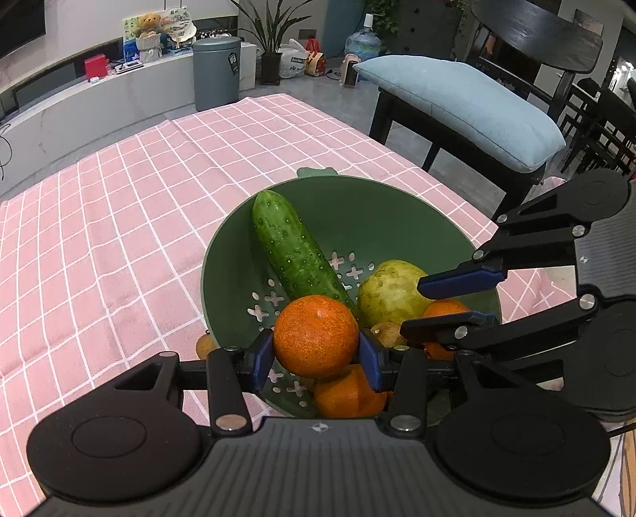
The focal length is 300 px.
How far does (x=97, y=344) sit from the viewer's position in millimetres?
192

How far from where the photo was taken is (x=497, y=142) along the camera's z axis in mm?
408

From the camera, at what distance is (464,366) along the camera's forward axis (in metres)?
0.09

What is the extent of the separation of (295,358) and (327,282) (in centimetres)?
6.6

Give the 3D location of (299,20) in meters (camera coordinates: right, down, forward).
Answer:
(-0.116, -1.371, 1.242)

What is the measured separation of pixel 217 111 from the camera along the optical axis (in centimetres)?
46.8

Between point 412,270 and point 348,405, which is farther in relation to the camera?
point 412,270

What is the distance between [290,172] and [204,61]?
4.030 ft

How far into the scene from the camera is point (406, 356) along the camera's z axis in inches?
4.09

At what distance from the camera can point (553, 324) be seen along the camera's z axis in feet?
0.28

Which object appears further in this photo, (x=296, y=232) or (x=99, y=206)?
(x=99, y=206)

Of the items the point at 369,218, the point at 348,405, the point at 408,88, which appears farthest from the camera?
the point at 408,88

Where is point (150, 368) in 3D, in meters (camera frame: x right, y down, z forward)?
(-0.056, 0.034, 0.083)

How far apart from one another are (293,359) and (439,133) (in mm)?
573

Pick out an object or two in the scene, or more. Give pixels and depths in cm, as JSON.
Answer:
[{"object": "small brown fruit", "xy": [387, 332], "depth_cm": 18.2}, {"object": "grey bin", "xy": [216, 71], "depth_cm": 114.9}, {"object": "pink cloth", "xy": [119, 222], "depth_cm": 27.8}, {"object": "cucumber", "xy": [296, 250], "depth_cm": 19.3}, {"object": "green colander bowl", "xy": [357, 186], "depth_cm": 24.1}, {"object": "blue cushion", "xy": [456, 103], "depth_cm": 44.0}]

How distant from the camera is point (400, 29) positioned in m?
1.86

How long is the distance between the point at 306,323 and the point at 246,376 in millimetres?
48

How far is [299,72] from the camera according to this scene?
1791 mm
